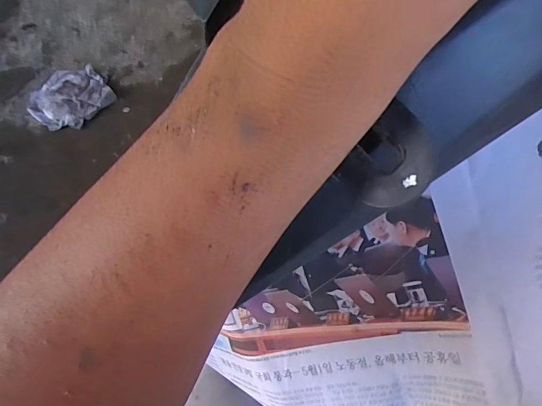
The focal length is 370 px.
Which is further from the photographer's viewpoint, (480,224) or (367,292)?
(367,292)

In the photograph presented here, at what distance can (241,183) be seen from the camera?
0.097 metres

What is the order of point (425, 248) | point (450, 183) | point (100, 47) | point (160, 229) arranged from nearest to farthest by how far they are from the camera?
point (160, 229), point (450, 183), point (425, 248), point (100, 47)

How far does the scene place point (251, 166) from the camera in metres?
0.097

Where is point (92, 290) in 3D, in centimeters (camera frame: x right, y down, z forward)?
(-5.0, 2.5, 10.5)

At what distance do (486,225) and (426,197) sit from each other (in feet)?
0.123

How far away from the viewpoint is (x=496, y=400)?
23.2cm

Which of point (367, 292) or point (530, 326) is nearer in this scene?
point (530, 326)

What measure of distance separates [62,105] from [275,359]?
3.118 feet

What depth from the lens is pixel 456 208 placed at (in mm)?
219

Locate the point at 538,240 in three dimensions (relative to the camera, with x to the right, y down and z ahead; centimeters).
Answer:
(14.8, 2.1, 20.8)

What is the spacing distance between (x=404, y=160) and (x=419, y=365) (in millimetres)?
205

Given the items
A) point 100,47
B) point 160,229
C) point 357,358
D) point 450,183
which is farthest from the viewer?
point 100,47

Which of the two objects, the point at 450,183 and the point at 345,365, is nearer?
the point at 450,183

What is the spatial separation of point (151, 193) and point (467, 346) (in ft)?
0.760

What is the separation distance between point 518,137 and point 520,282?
0.083 meters

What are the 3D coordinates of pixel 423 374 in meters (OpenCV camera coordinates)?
(0.107, 0.120, 0.263)

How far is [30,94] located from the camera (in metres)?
1.004

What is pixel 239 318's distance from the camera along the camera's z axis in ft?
0.986

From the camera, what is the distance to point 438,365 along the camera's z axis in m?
0.256

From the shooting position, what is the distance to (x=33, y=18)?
3.924 feet

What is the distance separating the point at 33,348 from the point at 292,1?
114mm

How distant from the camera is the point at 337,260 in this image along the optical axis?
25.7cm
